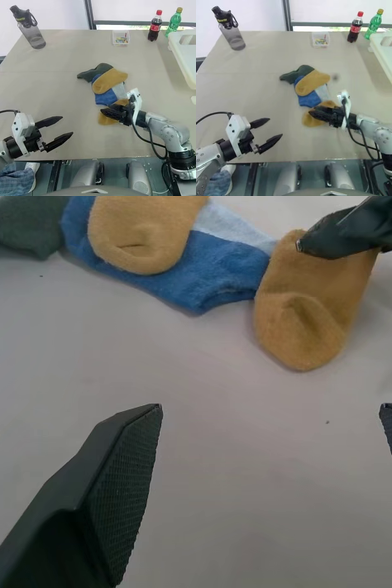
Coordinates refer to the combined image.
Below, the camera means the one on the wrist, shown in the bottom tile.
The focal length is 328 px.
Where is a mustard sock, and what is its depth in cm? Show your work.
Pixel: (308, 315)
Endpoints: (260, 281), (355, 316)
Size in pixels = sqrt((355 - 260)**2 + (316 - 281)**2) = 101 px
Actual size ~ 7.1 cm
Distance = focal length * actual size / size in pixels = 328 * 7.1 / 101 = 23.1 cm
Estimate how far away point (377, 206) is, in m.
0.180
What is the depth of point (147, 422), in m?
0.090
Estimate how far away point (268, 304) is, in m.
0.222
